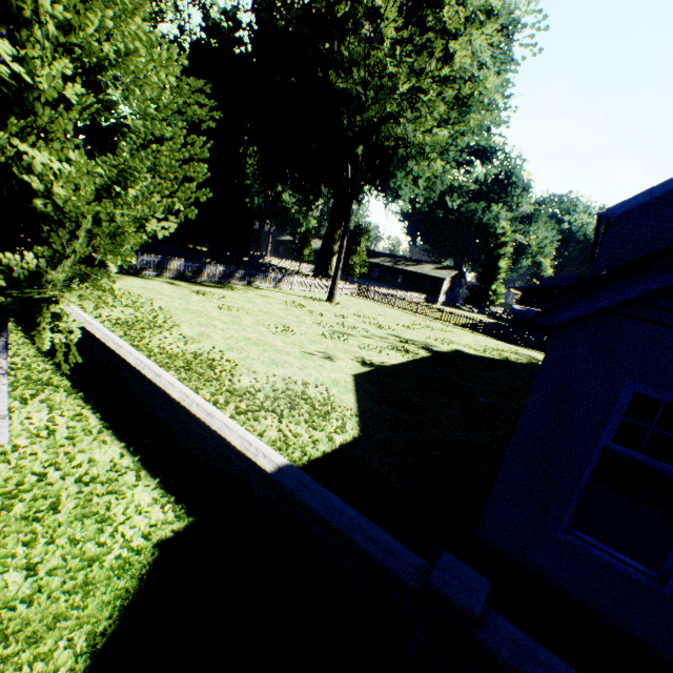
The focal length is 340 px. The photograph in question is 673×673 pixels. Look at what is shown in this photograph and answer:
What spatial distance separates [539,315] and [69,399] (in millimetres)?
7293

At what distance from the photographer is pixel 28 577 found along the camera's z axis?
3070 millimetres

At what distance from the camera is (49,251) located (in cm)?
341

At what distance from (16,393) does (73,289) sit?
3.58 metres

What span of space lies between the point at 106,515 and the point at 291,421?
11.4ft

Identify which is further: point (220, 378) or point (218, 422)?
point (220, 378)

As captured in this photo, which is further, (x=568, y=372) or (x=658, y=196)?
(x=658, y=196)

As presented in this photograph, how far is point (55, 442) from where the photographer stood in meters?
4.77

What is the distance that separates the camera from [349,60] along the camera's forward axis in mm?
18391

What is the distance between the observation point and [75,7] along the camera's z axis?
12.4ft

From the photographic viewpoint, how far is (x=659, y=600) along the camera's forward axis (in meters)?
3.61

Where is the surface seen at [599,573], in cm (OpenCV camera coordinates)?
(306, 275, 391)

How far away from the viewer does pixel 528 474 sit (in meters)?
4.29

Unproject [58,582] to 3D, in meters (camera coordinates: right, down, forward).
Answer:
(-2.56, 2.26, 3.09)

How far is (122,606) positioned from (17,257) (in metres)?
3.48

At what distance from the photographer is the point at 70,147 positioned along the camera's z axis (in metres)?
3.85

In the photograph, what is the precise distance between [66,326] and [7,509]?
2.09m

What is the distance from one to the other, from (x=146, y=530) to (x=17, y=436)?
2.64 metres

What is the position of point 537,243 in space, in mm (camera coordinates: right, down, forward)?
(37084, -17138, 61969)

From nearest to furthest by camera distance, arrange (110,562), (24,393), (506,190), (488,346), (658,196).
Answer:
1. (110,562)
2. (24,393)
3. (658,196)
4. (488,346)
5. (506,190)

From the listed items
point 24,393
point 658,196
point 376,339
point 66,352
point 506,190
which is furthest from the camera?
point 506,190

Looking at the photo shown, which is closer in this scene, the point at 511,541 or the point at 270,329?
the point at 511,541

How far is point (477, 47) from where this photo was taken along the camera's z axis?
26.3 meters
